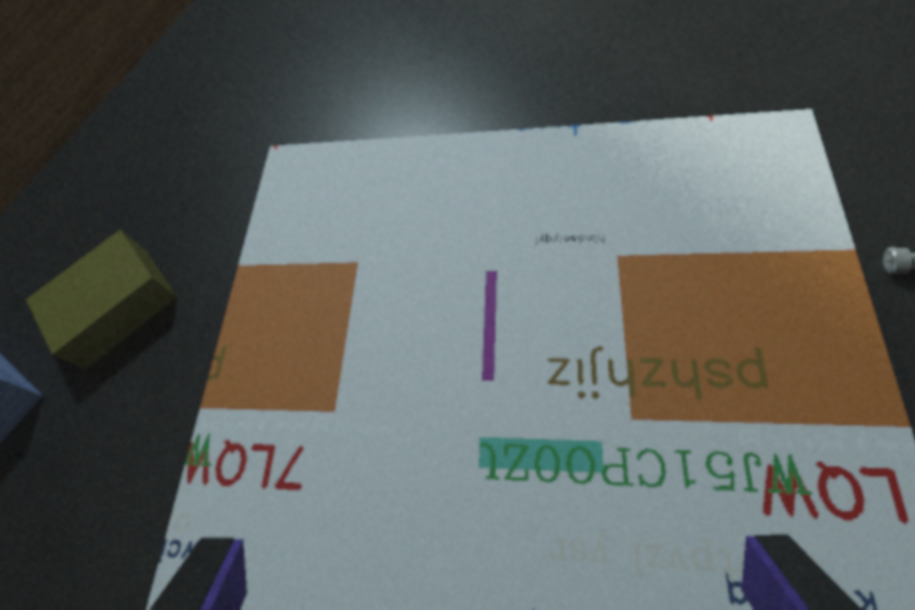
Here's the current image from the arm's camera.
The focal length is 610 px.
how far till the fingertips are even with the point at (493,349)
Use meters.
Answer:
0.075m
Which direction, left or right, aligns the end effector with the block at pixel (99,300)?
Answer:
Left
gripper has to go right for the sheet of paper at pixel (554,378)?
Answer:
Yes
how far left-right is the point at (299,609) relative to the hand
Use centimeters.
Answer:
Left by 5.0cm
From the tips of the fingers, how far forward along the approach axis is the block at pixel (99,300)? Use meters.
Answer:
0.096m
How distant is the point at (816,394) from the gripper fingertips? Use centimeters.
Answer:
10.8cm
